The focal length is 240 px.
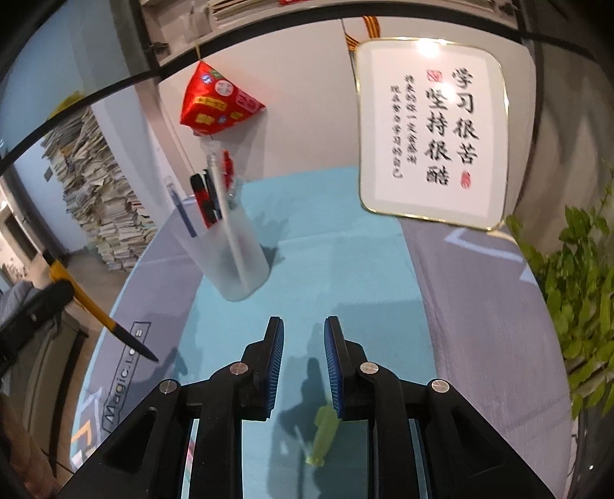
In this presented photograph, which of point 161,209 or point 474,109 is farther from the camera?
point 161,209

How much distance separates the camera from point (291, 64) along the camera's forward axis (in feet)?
1.324

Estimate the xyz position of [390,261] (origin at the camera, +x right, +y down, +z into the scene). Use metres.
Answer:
(0.089, -0.001, 0.238)

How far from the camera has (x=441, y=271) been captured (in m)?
0.214

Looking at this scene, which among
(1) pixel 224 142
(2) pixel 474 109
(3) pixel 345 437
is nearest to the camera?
(3) pixel 345 437

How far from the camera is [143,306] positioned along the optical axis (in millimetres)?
274

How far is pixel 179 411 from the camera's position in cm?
5.6

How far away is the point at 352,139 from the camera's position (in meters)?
0.539

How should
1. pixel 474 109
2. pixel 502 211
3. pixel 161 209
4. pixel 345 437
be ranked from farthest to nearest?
pixel 161 209 > pixel 502 211 > pixel 474 109 > pixel 345 437

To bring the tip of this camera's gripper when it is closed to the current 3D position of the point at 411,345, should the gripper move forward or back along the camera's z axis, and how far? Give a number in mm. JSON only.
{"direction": "forward", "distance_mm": 46}

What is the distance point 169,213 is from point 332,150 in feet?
1.911

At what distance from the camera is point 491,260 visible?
0.204m

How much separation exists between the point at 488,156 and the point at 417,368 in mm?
244

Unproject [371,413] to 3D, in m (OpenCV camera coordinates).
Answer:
(0.021, 0.048, 0.062)

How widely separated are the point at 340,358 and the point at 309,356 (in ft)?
0.368

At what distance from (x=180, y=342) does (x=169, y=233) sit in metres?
0.242

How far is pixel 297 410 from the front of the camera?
160 millimetres

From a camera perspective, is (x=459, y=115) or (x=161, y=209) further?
(x=161, y=209)

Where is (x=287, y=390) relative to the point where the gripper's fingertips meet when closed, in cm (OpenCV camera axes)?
(-1.6, 6.9, 4.4)

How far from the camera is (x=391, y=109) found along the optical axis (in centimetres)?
22.7

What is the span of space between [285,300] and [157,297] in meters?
0.190

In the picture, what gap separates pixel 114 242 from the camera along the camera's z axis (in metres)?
1.058

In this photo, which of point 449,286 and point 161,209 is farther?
point 161,209

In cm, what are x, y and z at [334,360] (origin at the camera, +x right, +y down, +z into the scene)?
(1.2, 3.9, 8.8)

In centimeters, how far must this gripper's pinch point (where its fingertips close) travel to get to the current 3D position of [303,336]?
8.2

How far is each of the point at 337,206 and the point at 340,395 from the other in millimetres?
281

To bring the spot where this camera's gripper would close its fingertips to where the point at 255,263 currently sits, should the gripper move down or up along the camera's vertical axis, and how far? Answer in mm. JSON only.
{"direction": "up", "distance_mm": 35}
